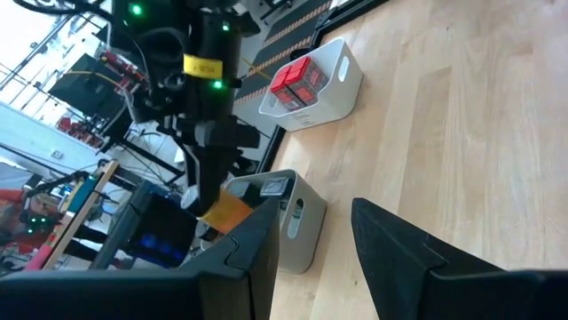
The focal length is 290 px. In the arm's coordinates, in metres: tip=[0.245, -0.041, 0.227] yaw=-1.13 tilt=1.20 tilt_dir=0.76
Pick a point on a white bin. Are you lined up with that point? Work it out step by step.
White bin: at (343, 92)
Going straight down, the gripper lands: below the image
Gap right in the image ≈ -0.054 m
Gap up in the image ≈ 0.380 m
Image right, in the arm's axes = (cos(yaw), sin(yaw)) = (cos(-1.13), sin(-1.13)) = (0.427, -0.904)
Image up, in the arm's axes = (-sin(yaw), cos(yaw)) = (0.904, 0.427)
Move = gap right * image right + gap up * image up = -0.054 * (0.427, -0.904) + 0.380 * (0.904, 0.427) = (0.320, 0.211) m
Target = tip + move = (0.245, -0.041) + (0.320, 0.211) = (0.565, 0.170) m
Distance to move = sqrt(0.320^2 + 0.211^2) = 0.383 m
Lined up (within 0.02 m)? 0.383 >= 0.02, so no
